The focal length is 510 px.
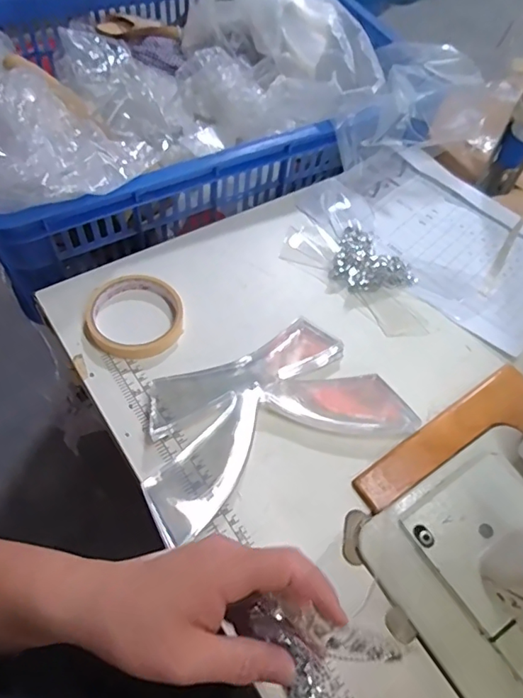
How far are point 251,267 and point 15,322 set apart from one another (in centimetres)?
96.7

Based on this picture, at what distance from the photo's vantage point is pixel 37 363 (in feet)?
4.094

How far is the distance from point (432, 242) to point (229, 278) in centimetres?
24.9

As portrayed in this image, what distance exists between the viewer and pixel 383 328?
52.6 cm

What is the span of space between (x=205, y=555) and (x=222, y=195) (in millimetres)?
449

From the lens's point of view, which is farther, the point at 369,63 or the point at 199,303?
the point at 369,63

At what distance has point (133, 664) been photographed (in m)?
0.252

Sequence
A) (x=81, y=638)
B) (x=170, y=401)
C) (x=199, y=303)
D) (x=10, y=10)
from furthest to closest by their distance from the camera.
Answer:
(x=10, y=10) → (x=199, y=303) → (x=170, y=401) → (x=81, y=638)

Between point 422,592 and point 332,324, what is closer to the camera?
point 422,592

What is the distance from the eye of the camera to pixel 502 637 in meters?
0.367

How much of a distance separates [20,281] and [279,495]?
359 millimetres

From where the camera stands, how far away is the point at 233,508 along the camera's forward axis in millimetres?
409

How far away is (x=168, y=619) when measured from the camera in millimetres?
250

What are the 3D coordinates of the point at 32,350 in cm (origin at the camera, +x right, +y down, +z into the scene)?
(-56.4, 0.3, 126.7)

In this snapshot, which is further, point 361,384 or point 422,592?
point 361,384

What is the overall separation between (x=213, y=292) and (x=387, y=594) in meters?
0.309

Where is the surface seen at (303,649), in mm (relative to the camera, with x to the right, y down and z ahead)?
(22, 156, 268)

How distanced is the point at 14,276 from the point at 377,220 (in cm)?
41.0

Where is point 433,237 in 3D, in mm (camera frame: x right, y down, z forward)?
(202, -131, 606)

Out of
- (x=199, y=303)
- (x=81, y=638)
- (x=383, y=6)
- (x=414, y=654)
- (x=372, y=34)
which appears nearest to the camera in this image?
(x=81, y=638)

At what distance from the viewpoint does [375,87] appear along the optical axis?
60.4 cm

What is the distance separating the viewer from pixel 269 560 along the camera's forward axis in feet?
0.853

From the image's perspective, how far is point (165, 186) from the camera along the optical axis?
548mm
